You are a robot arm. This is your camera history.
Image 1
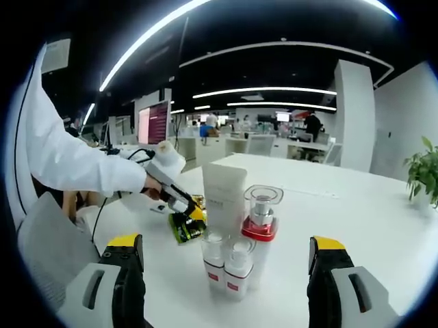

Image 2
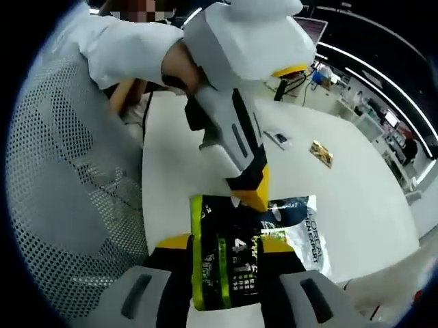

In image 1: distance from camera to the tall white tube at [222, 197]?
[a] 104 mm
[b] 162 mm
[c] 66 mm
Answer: [b]
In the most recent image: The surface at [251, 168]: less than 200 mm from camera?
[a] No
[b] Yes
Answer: [b]
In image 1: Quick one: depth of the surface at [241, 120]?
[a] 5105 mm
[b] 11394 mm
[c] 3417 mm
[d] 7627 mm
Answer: [a]
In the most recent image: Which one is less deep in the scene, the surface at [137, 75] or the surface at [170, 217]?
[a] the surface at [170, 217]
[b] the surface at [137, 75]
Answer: [b]
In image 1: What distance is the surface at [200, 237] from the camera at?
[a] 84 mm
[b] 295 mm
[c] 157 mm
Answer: [b]
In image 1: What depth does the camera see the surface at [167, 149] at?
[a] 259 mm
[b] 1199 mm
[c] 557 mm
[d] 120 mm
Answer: [a]
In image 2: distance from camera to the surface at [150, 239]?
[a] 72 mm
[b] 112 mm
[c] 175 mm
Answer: [b]
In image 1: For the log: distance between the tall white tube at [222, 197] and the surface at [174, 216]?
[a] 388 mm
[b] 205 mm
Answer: [b]
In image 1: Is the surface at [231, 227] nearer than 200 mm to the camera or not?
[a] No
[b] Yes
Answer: [b]
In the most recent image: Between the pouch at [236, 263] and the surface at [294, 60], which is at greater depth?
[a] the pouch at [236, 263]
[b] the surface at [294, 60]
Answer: [a]
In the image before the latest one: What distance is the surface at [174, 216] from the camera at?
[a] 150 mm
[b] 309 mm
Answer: [b]
